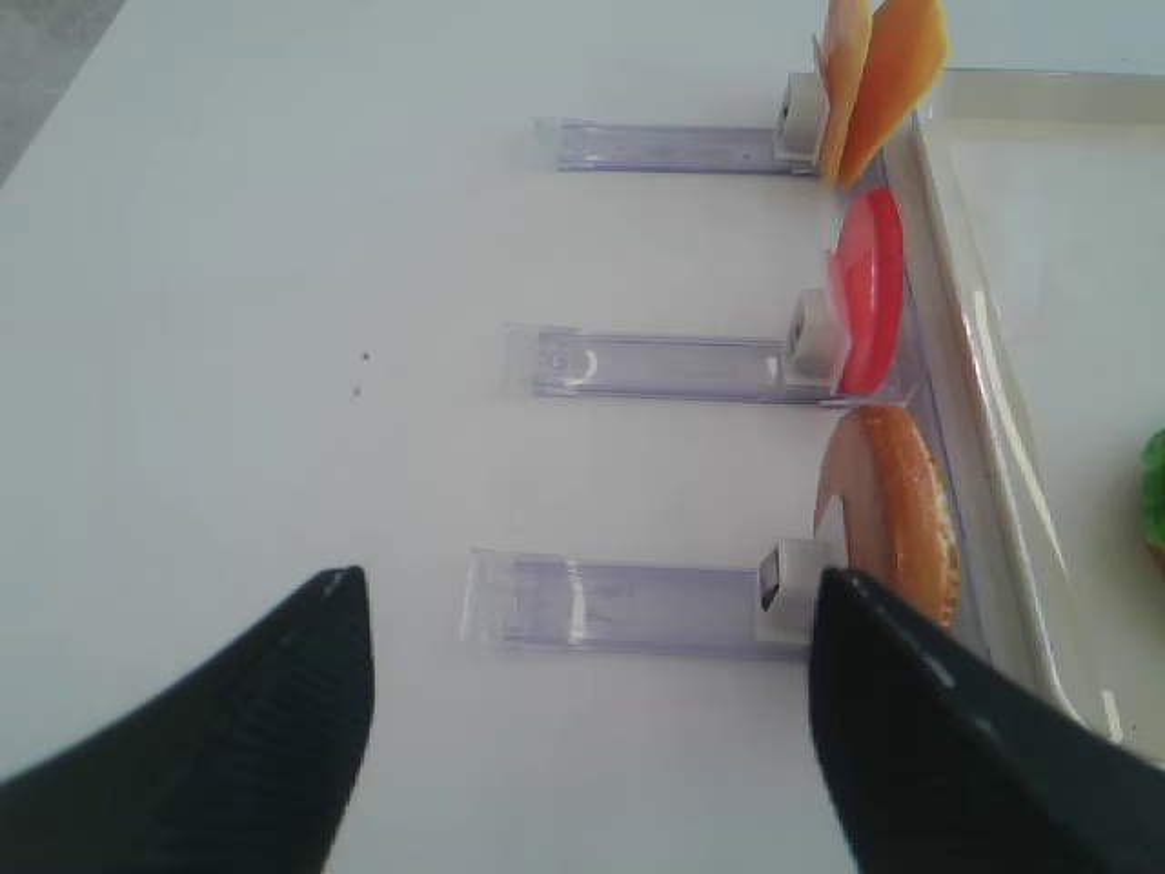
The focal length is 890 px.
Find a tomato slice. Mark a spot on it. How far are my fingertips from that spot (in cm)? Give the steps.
Where the fingertips would meet: at (592, 604), depth ≈ 12.1 cm
Tomato slice: at (867, 255), depth ≈ 33.5 cm
Ahead = object depth − fingertip depth = 33.5 − 12.1 = 21.4 cm
Right of the fingertips ≈ 10.5 cm
Down from the fingertips ≈ -8.1 cm
Straight-line distance = √(ahead² + right² + down²) = √(21.4² + 10.5² + (-8.1)²) = 25.2 cm
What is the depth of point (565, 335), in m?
0.408
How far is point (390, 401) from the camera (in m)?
0.387
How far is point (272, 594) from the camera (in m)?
0.334
